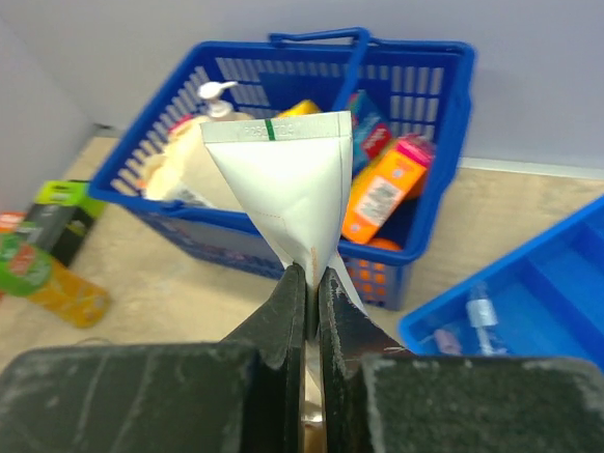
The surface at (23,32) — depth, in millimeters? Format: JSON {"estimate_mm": 733}
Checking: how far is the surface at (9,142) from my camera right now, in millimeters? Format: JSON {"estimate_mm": 764}
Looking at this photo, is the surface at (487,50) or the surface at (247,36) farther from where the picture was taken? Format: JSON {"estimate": "surface at (247,36)"}
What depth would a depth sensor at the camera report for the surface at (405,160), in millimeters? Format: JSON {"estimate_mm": 430}
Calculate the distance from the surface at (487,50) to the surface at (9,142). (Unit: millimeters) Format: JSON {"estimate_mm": 814}
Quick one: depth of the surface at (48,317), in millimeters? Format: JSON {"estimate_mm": 641}
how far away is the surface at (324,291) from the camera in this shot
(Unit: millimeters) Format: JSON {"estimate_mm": 116}
